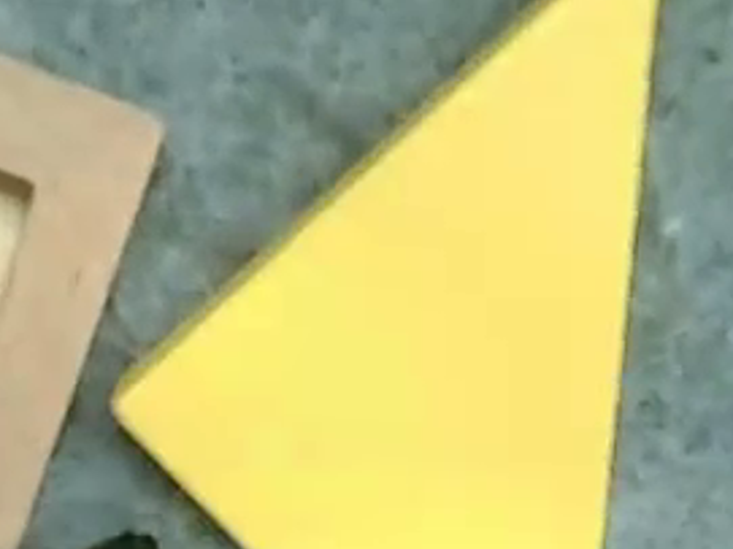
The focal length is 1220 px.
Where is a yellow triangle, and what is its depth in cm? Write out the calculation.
Position in the image: (450, 398)
Opposite edges: (165, 340), (619, 388)
Size in pixels = √((619 - 165)² + (388 - 340)²) = 457 px
Actual size ≈ 4.4 cm
Distance from the camera = focal length × actual size / size in pixels = 1220 × 4.4 / 457 = 11.7 cm
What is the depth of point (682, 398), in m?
0.13
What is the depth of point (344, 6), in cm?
12.0
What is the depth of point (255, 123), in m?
0.12
